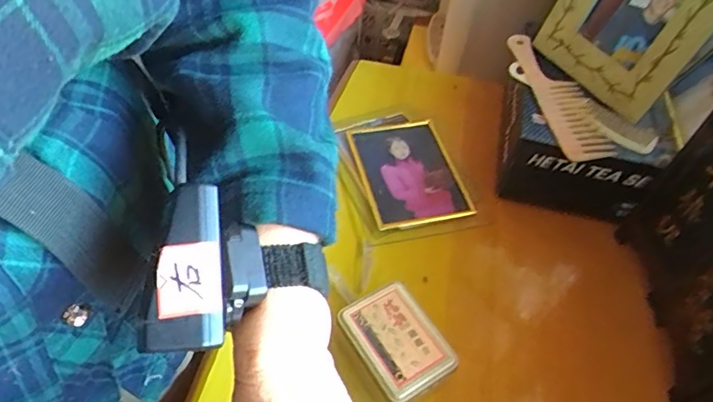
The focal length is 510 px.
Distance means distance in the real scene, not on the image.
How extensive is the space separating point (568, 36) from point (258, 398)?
0.640 m

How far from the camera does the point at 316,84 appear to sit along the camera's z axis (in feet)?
0.868

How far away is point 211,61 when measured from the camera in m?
0.244

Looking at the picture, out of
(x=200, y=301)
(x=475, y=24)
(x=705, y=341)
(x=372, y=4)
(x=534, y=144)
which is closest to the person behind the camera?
(x=200, y=301)

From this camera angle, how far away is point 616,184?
619 millimetres

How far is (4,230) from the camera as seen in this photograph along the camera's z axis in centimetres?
21.0

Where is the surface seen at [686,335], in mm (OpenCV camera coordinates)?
(349, 142, 535)

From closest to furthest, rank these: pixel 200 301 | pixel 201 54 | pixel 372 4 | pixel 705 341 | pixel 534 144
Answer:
pixel 200 301 → pixel 201 54 → pixel 705 341 → pixel 534 144 → pixel 372 4

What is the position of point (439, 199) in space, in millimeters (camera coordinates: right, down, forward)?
(112, -2, 681)

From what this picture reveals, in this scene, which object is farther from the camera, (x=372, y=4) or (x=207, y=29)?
(x=372, y=4)

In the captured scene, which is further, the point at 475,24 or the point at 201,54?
the point at 475,24

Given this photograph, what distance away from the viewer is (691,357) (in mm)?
513

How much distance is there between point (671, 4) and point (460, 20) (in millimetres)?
677

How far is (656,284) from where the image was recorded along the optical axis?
1.953ft

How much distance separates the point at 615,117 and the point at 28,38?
63.7 cm

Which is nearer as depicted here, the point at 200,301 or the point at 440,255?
the point at 200,301

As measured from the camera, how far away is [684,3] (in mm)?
561

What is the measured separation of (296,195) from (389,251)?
41.8cm

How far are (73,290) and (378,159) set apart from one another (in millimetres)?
511

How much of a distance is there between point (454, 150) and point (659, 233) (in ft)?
0.971

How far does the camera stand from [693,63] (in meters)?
0.619

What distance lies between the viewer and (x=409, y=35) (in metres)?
1.339

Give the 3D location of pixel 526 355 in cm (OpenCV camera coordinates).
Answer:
(18.3, 16.6, 54.4)
